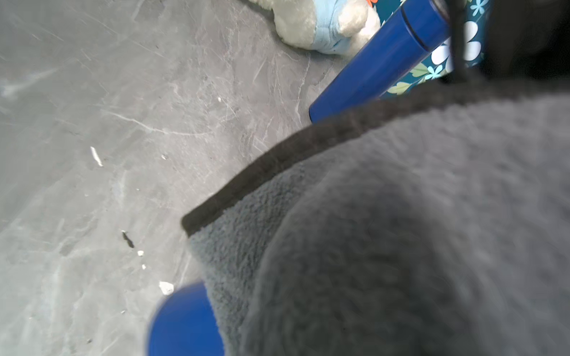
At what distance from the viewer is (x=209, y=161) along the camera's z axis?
0.959ft

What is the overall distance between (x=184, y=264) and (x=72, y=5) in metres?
0.274

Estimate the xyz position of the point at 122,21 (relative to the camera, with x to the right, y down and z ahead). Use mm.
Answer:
(-181, -164, 306)

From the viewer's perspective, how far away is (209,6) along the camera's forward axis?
1.279 feet

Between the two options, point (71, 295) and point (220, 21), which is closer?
point (71, 295)

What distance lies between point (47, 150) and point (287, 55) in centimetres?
34.9

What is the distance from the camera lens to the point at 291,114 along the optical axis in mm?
395

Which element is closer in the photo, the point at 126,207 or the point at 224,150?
the point at 126,207

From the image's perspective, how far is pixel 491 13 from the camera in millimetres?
57

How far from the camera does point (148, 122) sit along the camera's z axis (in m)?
0.276

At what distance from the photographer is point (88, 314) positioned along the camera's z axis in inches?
7.74

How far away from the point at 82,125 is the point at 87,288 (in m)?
0.133

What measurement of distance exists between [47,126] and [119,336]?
0.564 ft

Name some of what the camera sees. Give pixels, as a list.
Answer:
- grey cloth [427,256]
- blue thermos [182,344]

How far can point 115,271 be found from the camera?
21.4 cm

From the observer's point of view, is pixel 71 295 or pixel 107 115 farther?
pixel 107 115

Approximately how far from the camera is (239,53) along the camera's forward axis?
38.5cm

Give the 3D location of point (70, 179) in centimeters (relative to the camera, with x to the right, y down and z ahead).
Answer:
(-17.5, 0.2, 22.5)
